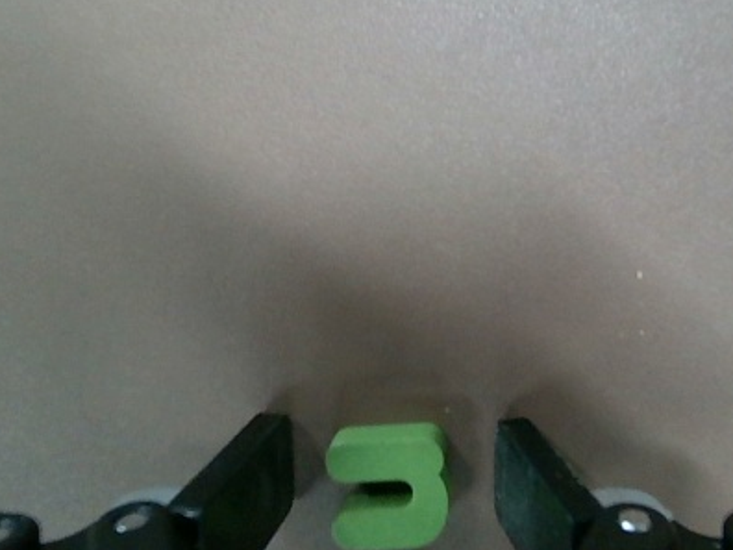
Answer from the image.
Q: how far are the fingertips from the green arch letter seen at (387, 486)? Reply in plain English.
Answer: Straight-line range from the fingertips to the green arch letter seen at (387, 486): 13 mm.
